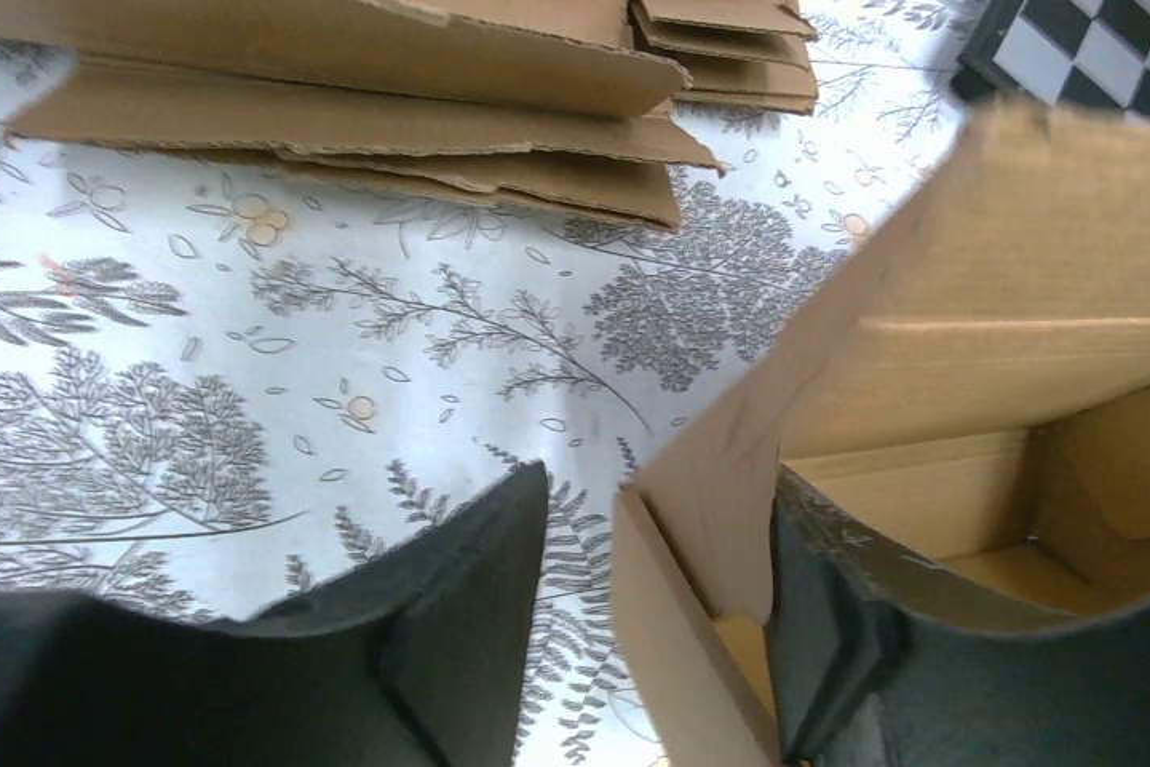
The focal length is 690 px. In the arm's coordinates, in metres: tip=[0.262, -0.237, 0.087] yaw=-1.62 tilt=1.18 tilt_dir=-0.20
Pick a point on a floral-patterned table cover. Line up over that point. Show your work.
Floral-patterned table cover: pixel (285, 352)
Spot straight below the gripper: (571, 512)
Gap right in the picture: about -0.088 m
Gap up in the picture: about 0.044 m
Picture right, in the arm's axes = (cos(yaw), sin(yaw)) = (cos(-1.62), sin(-1.62)) = (-0.049, -0.999)
Picture up, in the arm's axes = (-sin(yaw), cos(yaw)) = (0.999, -0.049)
Move = gap right * picture right + gap up * picture up = -0.088 * (-0.049, -0.999) + 0.044 * (0.999, -0.049) = (0.048, 0.086) m
Goal = tip + move = (0.262, -0.237) + (0.048, 0.086) = (0.310, -0.151) m
Length of the move = sqrt(0.048^2 + 0.086^2) = 0.098 m
Lined up before the move (within 0.02 m)? 0.098 >= 0.02, so no
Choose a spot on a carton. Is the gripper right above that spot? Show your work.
Carton: pixel (995, 392)
Spot straight below the gripper: (571, 512)
Gap right in the picture: about 0.095 m
Gap up in the picture: about 0.027 m
Picture right, in the arm's axes = (cos(yaw), sin(yaw)) = (cos(-1.62), sin(-1.62)) = (-0.049, -0.999)
Picture up, in the arm's axes = (-sin(yaw), cos(yaw)) = (0.999, -0.049)
Move = gap right * picture right + gap up * picture up = 0.095 * (-0.049, -0.999) + 0.027 * (0.999, -0.049) = (0.022, -0.096) m
Goal = tip + move = (0.262, -0.237) + (0.022, -0.096) = (0.284, -0.333) m
Length of the move = sqrt(0.022^2 + (-0.096)^2) = 0.098 m
Lined up (within 0.02 m)? 0.098 >= 0.02, so no
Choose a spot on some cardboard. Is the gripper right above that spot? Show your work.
Cardboard: pixel (539, 55)
Spot straight below the gripper: (571, 512)
Gap right in the picture: about -0.029 m
Gap up in the picture: about 0.102 m
Picture right, in the arm's axes = (cos(yaw), sin(yaw)) = (cos(-1.62), sin(-1.62)) = (-0.049, -0.999)
Picture up, in the arm's axes = (-sin(yaw), cos(yaw)) = (0.999, -0.049)
Move = gap right * picture right + gap up * picture up = -0.029 * (-0.049, -0.999) + 0.102 * (0.999, -0.049) = (0.103, 0.024) m
Goal = tip + move = (0.262, -0.237) + (0.103, 0.024) = (0.365, -0.213) m
Length of the move = sqrt(0.103^2 + 0.024^2) = 0.106 m
Lined up (within 0.02 m)? 0.106 >= 0.02, so no
